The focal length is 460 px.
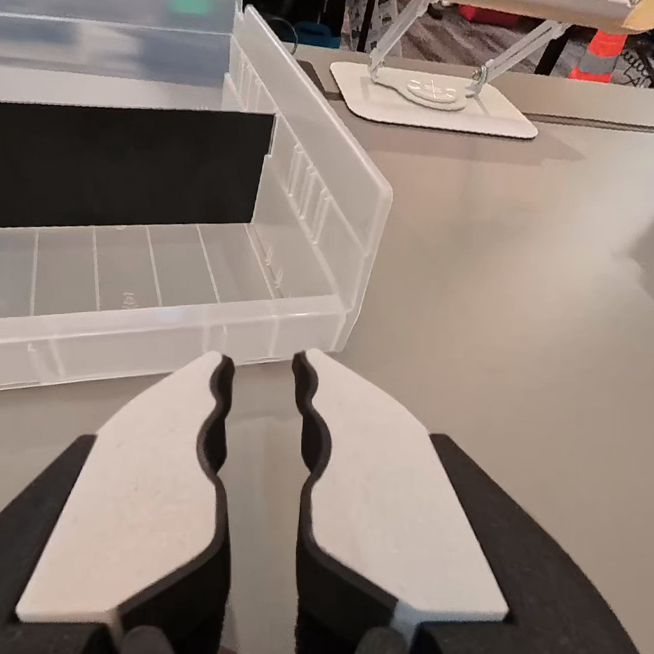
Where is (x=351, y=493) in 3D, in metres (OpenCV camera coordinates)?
(0.004, 0.030, 0.078)

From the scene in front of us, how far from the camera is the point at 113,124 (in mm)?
264

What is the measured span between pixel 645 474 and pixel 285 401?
19.4cm

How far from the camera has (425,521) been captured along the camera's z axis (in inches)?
2.91

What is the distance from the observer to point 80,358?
0.593 feet

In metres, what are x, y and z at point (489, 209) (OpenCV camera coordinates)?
(0.137, -0.096, 0.441)

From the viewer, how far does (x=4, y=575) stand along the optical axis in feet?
0.186

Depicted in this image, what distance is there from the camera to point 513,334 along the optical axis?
319 mm

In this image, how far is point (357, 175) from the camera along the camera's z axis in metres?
0.213

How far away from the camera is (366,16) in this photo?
192.0cm

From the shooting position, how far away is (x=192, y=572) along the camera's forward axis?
61 mm

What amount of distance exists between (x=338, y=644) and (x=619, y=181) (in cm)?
55.6

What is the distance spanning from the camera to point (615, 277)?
0.403 meters

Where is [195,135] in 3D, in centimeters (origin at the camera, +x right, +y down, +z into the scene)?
(-8.1, -11.1, 28.5)
